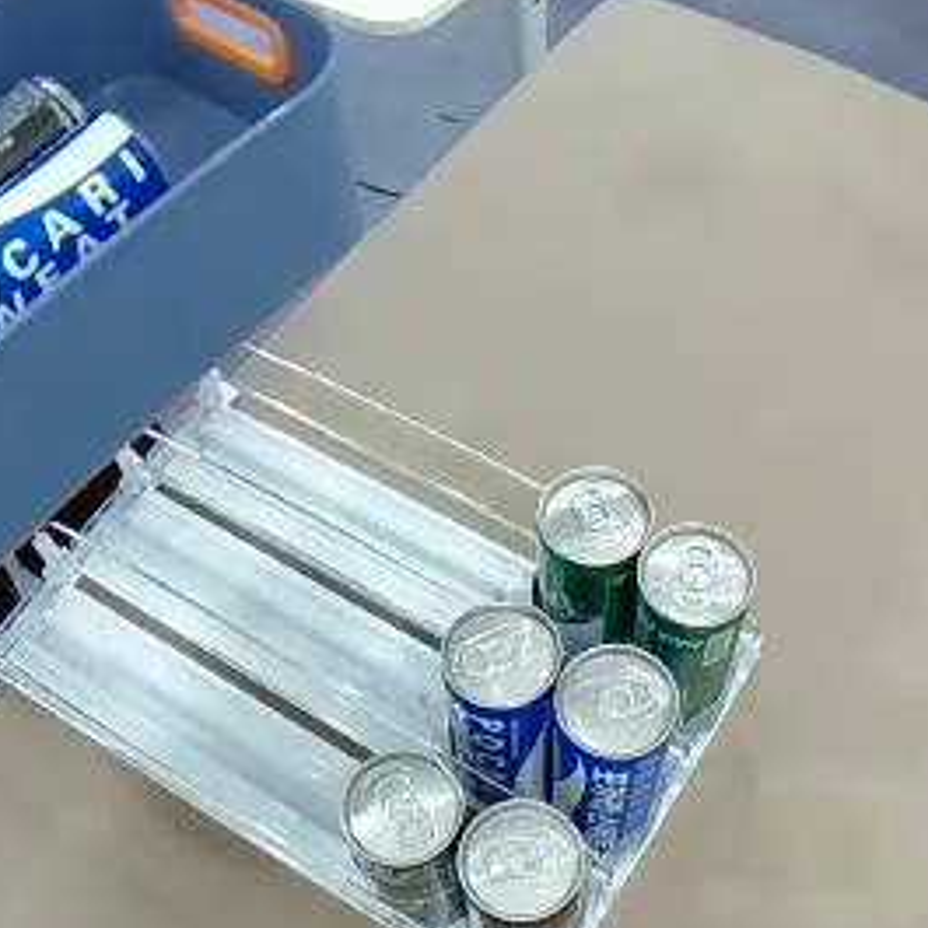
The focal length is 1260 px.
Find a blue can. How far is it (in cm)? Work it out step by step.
Pixel: (614, 695)
Endpoints: (555, 749), (667, 749)
Size in pixels = 667 - 555 = 112 px
Real size ≈ 4.6 cm
Distance = focal length × real size / size in pixels = 1260 × 4.6 / 112 = 51.8 cm
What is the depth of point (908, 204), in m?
0.815
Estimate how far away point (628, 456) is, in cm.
73.6
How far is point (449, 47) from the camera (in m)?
2.250
